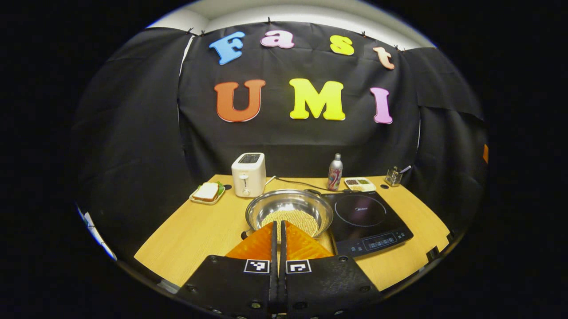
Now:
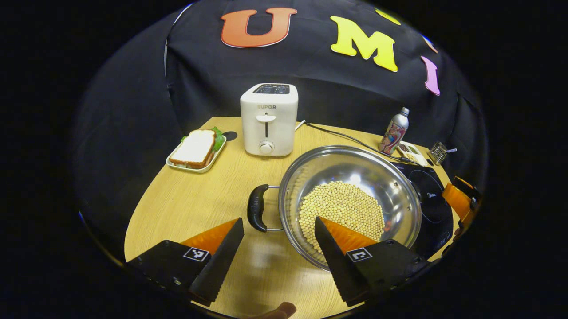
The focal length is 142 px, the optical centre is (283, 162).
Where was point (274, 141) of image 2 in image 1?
[250, 189]
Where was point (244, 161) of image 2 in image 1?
[235, 200]
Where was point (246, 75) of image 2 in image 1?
[235, 144]
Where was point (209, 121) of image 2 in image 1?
[213, 177]
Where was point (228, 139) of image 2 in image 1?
[226, 188]
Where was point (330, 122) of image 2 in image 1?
[294, 174]
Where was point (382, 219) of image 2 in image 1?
[312, 226]
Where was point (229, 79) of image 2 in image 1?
[225, 148]
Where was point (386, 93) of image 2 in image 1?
[338, 142]
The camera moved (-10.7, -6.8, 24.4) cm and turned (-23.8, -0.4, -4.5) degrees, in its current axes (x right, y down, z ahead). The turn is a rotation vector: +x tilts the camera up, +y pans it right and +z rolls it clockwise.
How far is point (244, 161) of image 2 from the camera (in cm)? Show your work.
Same point in image 1: (235, 200)
Lens distortion: too large to triangulate
Depth ≈ 30.4 cm
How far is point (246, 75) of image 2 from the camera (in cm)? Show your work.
Same point in image 1: (235, 144)
Lens distortion: too large to triangulate
Depth ≈ 42.2 cm
